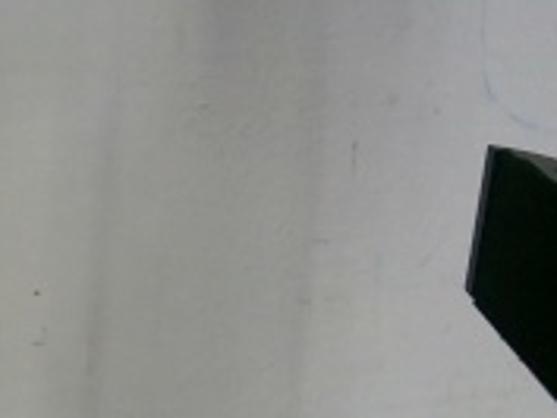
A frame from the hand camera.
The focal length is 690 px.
### What distance is the spot at pixel (357, 45) from the camera at? (Unit: inches) Digits only.
12.1

### What distance is the spot at pixel (294, 249) from the camera at? (Unit: inches) Digits only.
12.1

### What distance is the spot at pixel (111, 303) from the camera at? (Unit: inches) Digits only.
11.1

### What distance is the spot at pixel (165, 243) from the camera at? (Unit: inches) Digits only.
11.3

